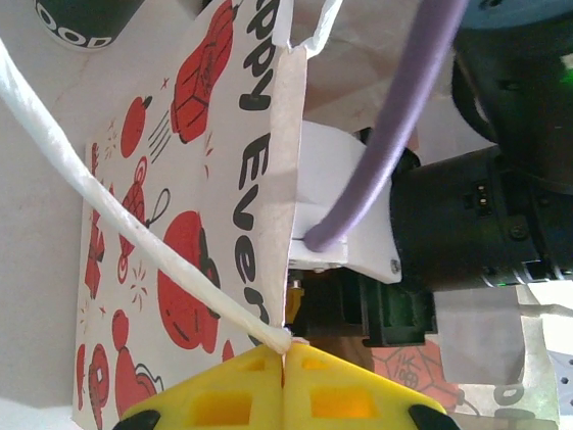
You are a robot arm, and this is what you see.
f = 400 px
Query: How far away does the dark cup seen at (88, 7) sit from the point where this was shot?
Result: The depth is 27.2 cm.
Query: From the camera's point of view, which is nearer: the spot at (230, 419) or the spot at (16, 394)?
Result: The spot at (230, 419) is nearer the lens.
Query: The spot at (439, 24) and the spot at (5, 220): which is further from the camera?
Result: The farther one is the spot at (5, 220).
